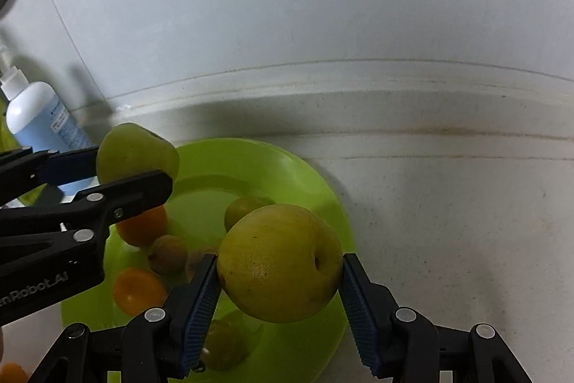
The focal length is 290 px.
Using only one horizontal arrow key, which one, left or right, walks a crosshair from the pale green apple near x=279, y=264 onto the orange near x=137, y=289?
Left
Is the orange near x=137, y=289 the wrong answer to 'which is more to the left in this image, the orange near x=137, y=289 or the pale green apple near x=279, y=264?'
No
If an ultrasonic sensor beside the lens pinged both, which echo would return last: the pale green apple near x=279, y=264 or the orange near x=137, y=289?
The orange
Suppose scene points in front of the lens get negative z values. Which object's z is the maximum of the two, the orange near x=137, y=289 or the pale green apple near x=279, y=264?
The pale green apple
